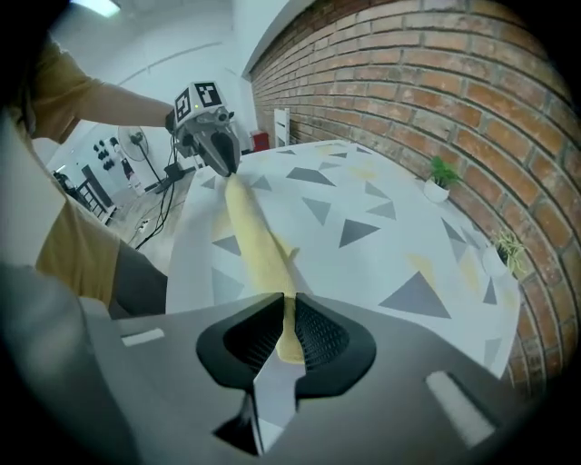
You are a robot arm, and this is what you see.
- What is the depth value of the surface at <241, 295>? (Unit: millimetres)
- 140 millimeters.
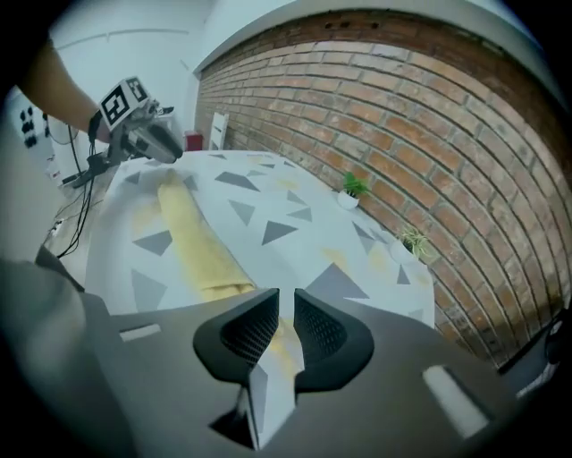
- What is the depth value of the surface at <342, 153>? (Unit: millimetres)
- 396 millimeters.
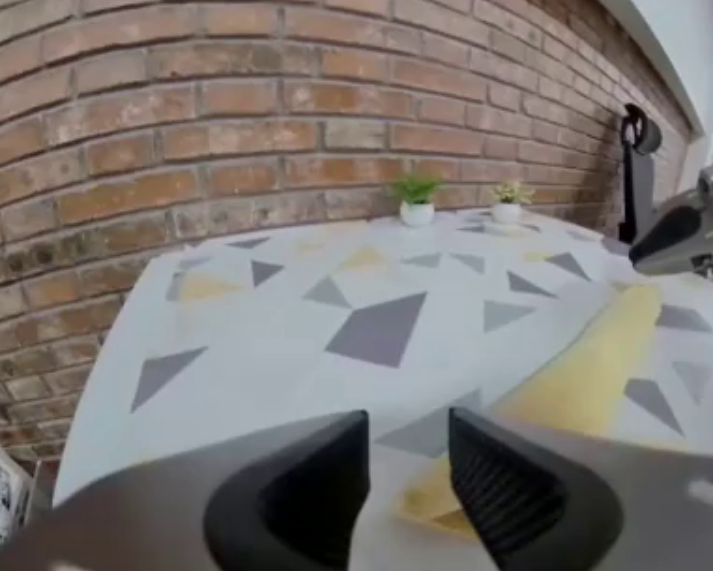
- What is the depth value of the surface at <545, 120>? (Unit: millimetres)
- 573 millimeters.
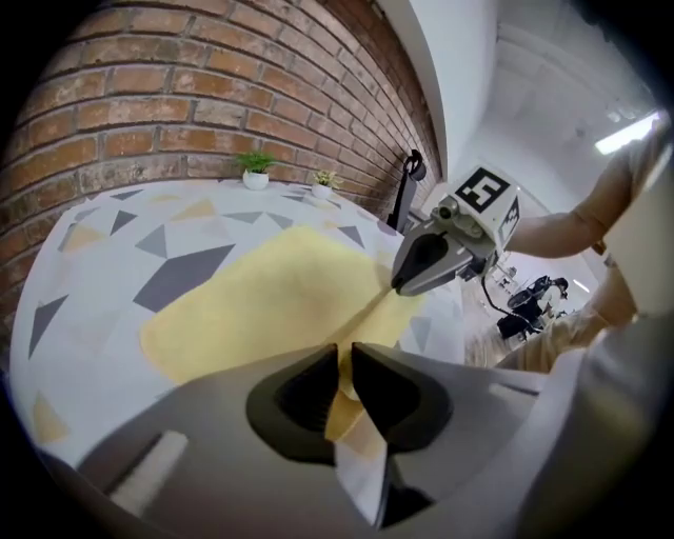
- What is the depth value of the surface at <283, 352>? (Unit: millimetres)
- 115 millimeters.
